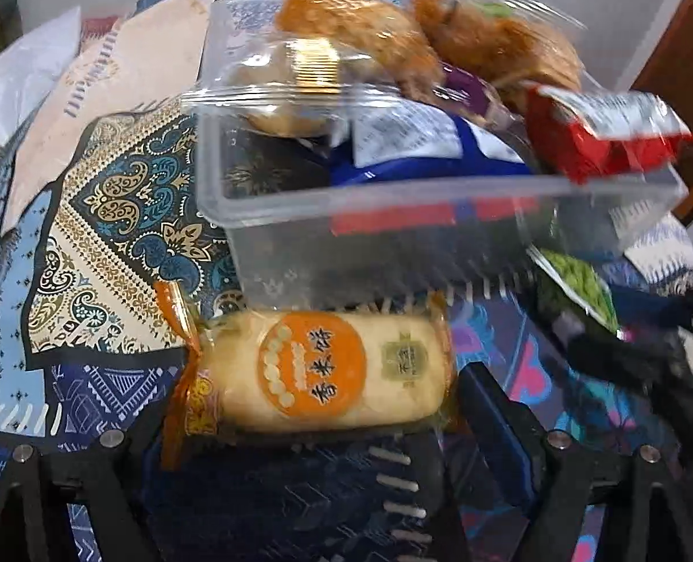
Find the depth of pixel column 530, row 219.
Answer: 11.3 cm
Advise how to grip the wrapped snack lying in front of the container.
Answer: Close the gripper gently around the middle of the packet so the snack inside doesn't get crushed.
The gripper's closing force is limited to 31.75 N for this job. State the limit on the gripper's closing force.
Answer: 31.75 N
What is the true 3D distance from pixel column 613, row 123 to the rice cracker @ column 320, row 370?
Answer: 13.8 cm
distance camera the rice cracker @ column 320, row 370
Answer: 9.5 cm
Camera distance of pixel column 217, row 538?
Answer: 8.3 cm
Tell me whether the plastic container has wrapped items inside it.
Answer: Yes, it does.
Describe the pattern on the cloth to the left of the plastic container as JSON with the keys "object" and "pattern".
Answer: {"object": "cloth", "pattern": "paisley and floral"}
